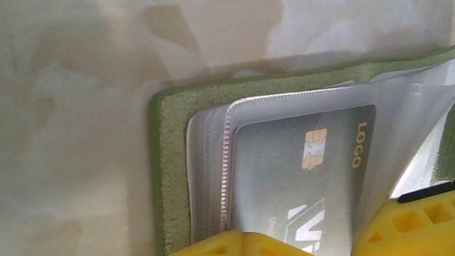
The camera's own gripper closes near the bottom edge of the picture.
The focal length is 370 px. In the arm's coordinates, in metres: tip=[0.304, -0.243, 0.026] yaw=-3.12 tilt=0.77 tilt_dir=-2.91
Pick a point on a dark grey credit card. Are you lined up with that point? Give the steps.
Dark grey credit card: pixel (298, 166)
Where the gripper would land if it went straight down: (215, 232)
Gap right in the image ≈ 0.021 m
Gap up in the image ≈ 0.017 m
Image right, in the arm's axes = (cos(yaw), sin(yaw)) = (cos(-3.12), sin(-3.12)) = (-1.000, -0.022)
Image up, in the arm's axes = (-sin(yaw), cos(yaw)) = (0.022, -1.000)
Move = gap right · image right + gap up · image up = 0.021 · (-1.000, -0.022) + 0.017 · (0.022, -1.000) = (-0.021, -0.017) m
Target = tip + move = (0.304, -0.243) + (-0.021, -0.017) = (0.283, -0.260) m
Distance to move = √((-0.021)² + (-0.017)²) = 0.027 m
Lined up (within 0.02 m)? 0.027 ≥ 0.02, so no
